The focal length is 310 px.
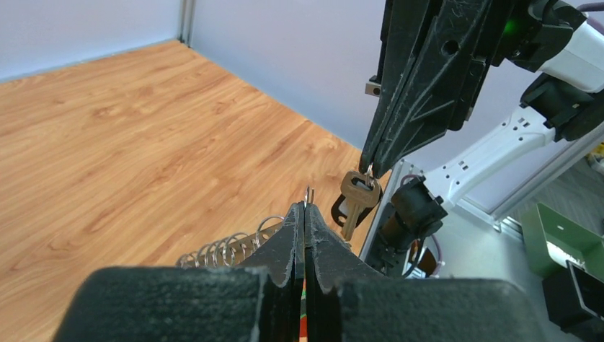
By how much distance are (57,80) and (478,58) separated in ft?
2.414

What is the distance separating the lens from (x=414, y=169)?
2.776 feet

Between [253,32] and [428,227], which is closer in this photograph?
[428,227]

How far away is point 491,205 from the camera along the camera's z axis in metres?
0.802

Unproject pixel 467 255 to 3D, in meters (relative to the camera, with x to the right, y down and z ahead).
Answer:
(0.363, 0.185, 0.673)

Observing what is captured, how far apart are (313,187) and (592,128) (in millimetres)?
454

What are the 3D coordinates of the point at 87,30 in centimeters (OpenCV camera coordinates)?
(-46.2, -30.2, 67.4)

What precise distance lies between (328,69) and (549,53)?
23.27 inches

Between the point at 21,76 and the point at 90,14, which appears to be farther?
the point at 90,14

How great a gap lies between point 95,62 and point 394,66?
74.4 cm

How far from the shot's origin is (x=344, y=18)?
2.412 feet

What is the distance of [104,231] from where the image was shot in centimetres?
43.7

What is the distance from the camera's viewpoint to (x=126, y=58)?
74.4cm

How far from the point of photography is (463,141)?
0.761 m

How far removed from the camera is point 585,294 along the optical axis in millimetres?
650

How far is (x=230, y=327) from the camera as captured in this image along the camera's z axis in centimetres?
2.9

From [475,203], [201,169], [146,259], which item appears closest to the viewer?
[146,259]

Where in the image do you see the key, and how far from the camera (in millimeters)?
[357, 202], 200 millimeters
